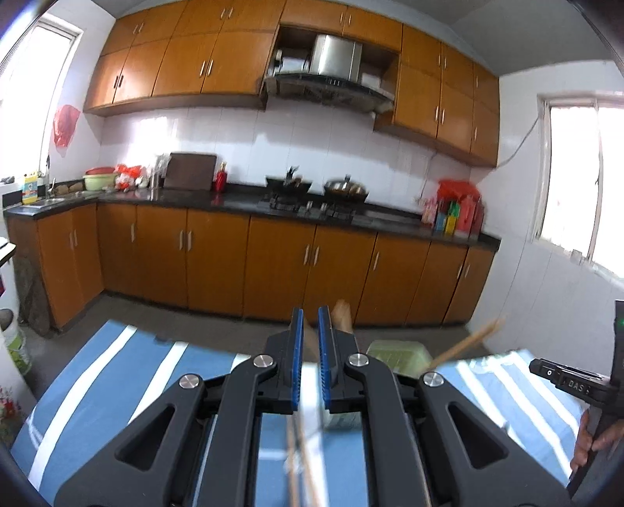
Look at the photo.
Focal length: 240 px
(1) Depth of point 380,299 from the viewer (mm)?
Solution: 1603 millimetres
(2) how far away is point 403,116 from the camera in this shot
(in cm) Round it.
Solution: 141 centimetres
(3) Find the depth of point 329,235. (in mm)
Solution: 1410 millimetres
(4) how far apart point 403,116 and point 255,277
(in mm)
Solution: 1496 millimetres
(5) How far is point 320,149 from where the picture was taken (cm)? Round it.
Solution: 178 centimetres
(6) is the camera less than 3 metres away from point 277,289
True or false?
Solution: True
